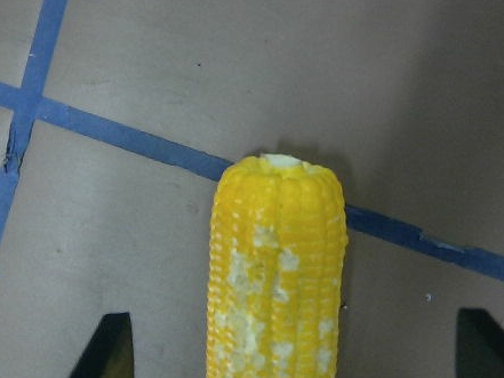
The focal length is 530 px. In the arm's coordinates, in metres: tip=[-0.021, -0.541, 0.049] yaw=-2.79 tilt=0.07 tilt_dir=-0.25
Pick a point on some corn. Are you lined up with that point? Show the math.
Corn: at (276, 279)
Spot straight below the gripper: (289, 297)
Offset right in the picture ≈ -0.004 m
Offset up in the picture ≈ 0.006 m
Picture right, in the arm's axes = (cos(yaw), sin(yaw)) = (cos(-2.79), sin(-2.79)) = (-0.939, -0.344)
Picture up, in the arm's axes = (-sin(yaw), cos(yaw)) = (0.344, -0.939)
Move = offset right · picture right + offset up · picture up = -0.004 · (-0.939, -0.344) + 0.006 · (0.344, -0.939) = (0.006, -0.004) m
New position = tip + move = (-0.021, -0.541) + (0.006, -0.004) = (-0.015, -0.545) m
Distance to move = √(0.006² + (-0.004)²) = 0.007 m
Lined up (within 0.02 m)? 0.007 < 0.02, so yes
